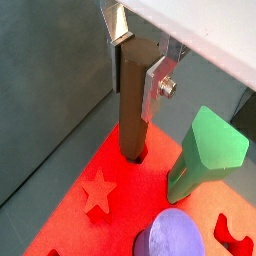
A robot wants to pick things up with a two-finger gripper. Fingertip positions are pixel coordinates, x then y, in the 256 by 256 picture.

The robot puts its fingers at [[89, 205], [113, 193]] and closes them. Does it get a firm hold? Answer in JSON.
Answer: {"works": false, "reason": "too_narrow"}

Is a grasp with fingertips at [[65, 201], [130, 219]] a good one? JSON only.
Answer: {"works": true}

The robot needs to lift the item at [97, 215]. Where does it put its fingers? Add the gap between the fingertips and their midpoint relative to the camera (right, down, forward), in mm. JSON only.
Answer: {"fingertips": [[77, 215], [124, 184]], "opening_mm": 56, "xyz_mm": [-26, 59, 174]}

